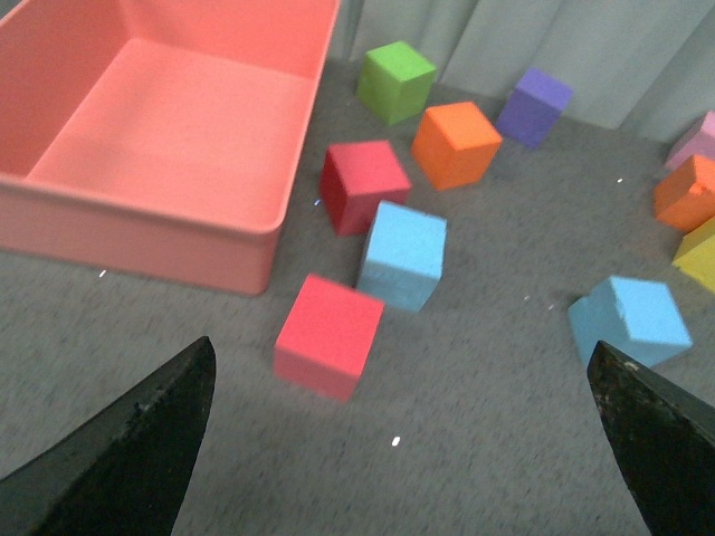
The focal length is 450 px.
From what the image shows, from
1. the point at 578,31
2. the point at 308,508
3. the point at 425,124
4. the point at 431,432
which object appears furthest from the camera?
the point at 578,31

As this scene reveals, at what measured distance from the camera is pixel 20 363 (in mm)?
302

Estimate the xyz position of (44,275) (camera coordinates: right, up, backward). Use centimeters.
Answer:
(-24.1, -0.1, -34.0)

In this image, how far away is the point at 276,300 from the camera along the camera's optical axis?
0.368 meters

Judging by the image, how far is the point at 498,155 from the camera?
545 mm

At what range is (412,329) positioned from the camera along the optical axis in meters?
0.380

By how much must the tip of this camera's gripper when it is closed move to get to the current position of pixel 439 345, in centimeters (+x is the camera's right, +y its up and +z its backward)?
(6.0, -4.2, -27.5)

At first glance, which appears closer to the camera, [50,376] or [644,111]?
[50,376]

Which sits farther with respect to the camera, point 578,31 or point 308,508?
point 578,31

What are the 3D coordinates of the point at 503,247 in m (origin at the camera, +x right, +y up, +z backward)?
(0.151, 0.028, -0.458)

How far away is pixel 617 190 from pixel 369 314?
1.384 ft

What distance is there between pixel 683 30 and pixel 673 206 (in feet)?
0.666

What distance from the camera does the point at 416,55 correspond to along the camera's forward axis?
513mm

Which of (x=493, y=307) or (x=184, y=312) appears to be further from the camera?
(x=493, y=307)

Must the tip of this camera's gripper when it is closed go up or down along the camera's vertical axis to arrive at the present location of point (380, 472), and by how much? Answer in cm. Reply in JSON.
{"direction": "down", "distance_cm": 12.0}

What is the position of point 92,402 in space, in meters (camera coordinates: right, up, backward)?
(-0.178, -0.086, -0.297)

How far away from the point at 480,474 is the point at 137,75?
51.6 centimetres

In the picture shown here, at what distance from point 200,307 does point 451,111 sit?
0.320 metres

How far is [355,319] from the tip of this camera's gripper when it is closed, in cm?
20.7

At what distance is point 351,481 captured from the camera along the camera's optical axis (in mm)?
303

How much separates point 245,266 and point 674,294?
44.6 centimetres

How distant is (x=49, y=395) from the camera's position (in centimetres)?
29.4

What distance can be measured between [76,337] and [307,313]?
0.560 feet

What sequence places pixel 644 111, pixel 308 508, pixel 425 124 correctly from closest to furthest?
pixel 308 508, pixel 425 124, pixel 644 111

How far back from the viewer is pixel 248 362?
33.5cm

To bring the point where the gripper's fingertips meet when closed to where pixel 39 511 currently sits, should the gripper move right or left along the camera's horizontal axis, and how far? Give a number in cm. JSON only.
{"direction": "left", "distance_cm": 5.0}

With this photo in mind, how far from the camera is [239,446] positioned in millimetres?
301
